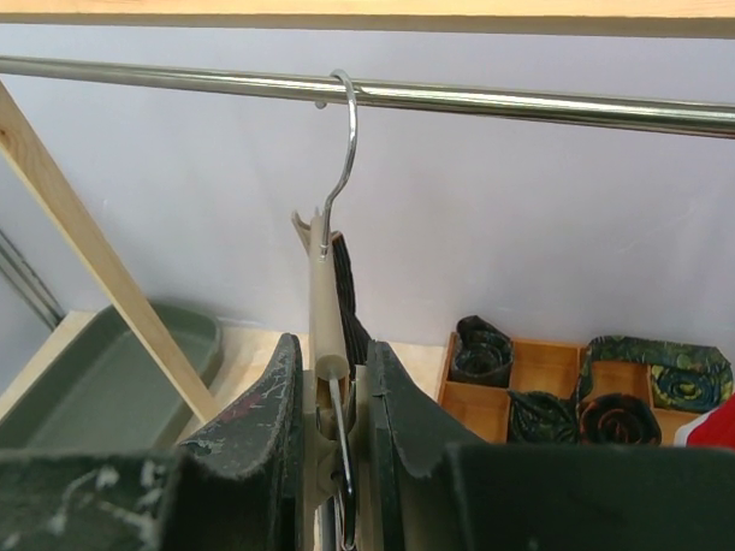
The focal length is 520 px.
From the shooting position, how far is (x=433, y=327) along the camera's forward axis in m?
0.78

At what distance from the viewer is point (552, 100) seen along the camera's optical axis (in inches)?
7.34

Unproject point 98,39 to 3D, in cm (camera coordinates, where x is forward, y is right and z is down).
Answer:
(57.7, -30.3, -26.6)

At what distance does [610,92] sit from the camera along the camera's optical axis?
487 millimetres

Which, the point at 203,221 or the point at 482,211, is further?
the point at 203,221

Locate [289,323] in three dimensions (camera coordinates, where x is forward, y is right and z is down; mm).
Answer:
(864, -130, 79)

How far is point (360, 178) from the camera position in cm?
62.5

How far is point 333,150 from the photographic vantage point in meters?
0.61

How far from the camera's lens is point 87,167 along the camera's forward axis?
721 mm

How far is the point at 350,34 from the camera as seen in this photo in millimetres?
509

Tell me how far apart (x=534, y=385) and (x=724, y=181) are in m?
0.33

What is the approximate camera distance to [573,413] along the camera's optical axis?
616mm

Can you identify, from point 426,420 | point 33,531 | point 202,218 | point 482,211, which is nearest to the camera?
point 33,531

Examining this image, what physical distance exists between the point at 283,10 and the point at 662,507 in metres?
0.21

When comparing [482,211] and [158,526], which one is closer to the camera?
[158,526]

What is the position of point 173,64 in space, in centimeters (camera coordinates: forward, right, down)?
(57.6, -21.6, -23.6)

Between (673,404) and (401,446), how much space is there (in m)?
0.68

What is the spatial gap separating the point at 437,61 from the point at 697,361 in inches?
19.03

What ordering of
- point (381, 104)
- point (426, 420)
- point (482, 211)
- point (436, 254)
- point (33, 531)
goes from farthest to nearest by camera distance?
point (436, 254) > point (482, 211) > point (381, 104) > point (426, 420) > point (33, 531)

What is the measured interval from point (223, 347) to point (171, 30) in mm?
456

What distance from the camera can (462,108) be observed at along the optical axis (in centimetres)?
20.4

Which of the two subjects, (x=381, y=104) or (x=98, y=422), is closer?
(x=381, y=104)

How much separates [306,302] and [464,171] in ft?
1.14
